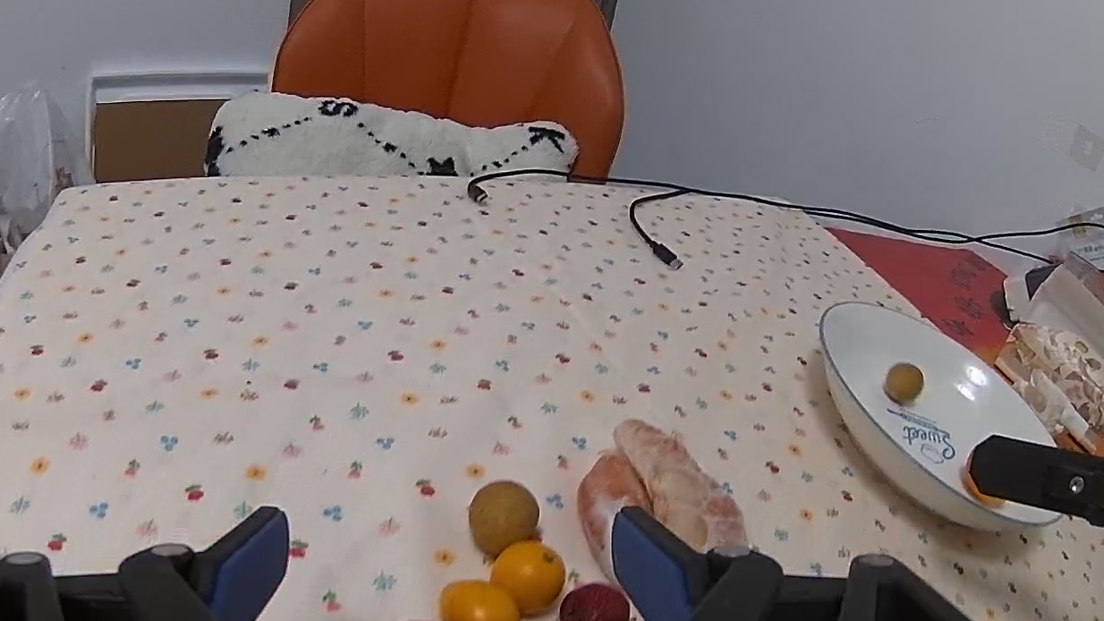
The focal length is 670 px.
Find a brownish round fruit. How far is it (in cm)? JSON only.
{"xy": [503, 517], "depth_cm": 22.9}
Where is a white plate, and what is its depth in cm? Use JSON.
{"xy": [863, 417], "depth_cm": 29.3}
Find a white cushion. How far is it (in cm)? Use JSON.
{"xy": [389, 135], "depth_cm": 80.8}
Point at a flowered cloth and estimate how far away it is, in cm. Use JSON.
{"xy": [282, 345], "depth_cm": 31.5}
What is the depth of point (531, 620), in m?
0.22
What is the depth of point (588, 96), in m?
0.83
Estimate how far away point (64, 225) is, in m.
0.37
